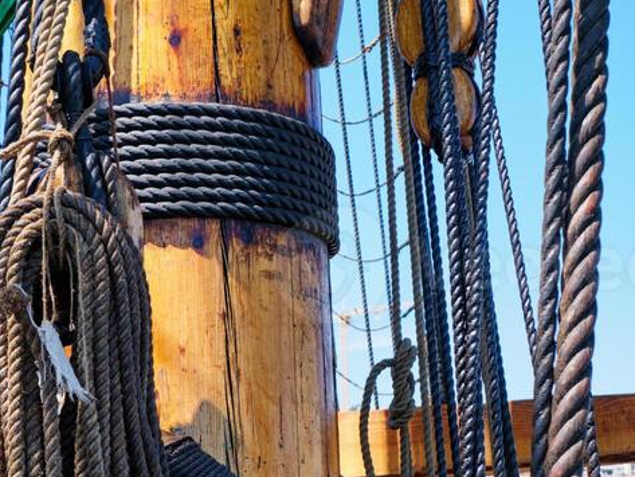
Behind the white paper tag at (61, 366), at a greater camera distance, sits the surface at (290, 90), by 0.54 metres.
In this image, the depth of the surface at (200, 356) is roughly 2.21 metres.
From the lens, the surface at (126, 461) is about 1.92 metres away.
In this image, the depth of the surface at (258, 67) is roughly 2.33 metres.
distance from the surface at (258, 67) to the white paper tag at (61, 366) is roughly 0.70 metres
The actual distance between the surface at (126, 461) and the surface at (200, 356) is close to 0.33 metres.
